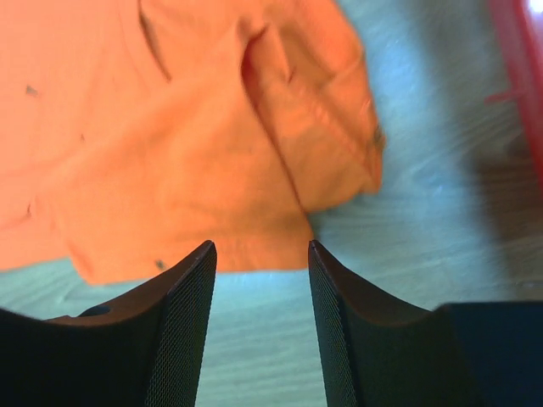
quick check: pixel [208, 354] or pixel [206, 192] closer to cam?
Pixel [206, 192] sits closer.
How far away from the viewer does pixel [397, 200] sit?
The depth is 16.9cm.
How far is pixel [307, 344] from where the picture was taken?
The depth is 20.3cm.
